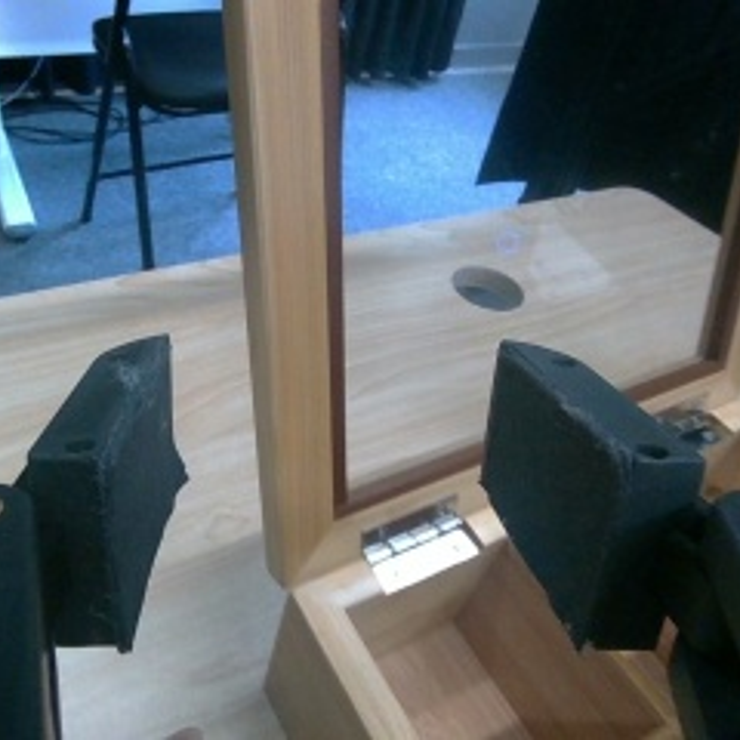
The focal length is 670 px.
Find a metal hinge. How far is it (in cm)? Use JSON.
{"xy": [411, 541], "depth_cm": 21.7}
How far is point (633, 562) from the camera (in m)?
0.07
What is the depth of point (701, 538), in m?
0.07
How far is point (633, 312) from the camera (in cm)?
25.4
